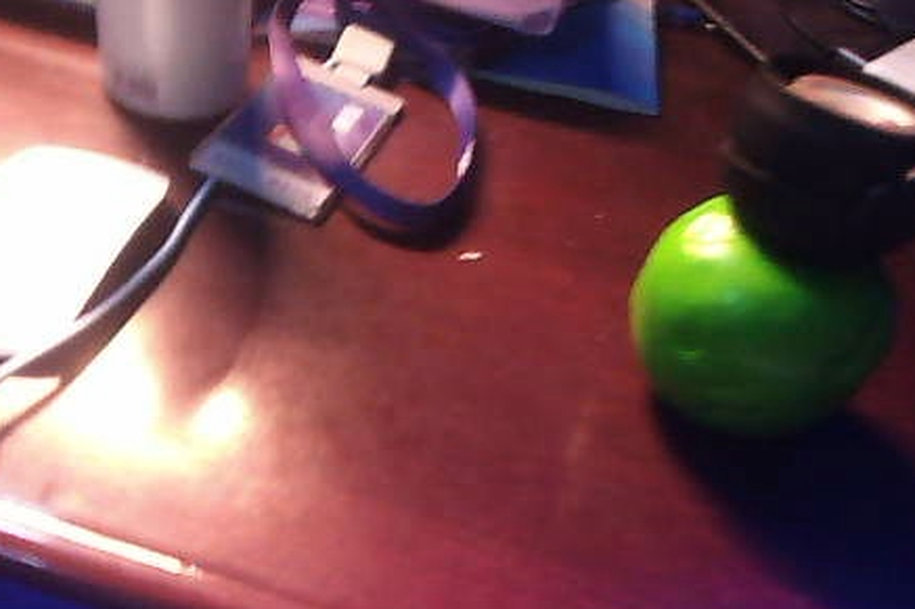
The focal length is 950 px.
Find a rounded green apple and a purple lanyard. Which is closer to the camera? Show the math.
Rounded green apple: at (756, 342), depth ≈ 29.1 cm
Purple lanyard: at (392, 212), depth ≈ 38.4 cm
Depths: 29.1 < 38.4
Closer to the camera: rounded green apple
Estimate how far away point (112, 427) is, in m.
0.298
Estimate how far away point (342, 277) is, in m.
0.365
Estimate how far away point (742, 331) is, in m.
0.292
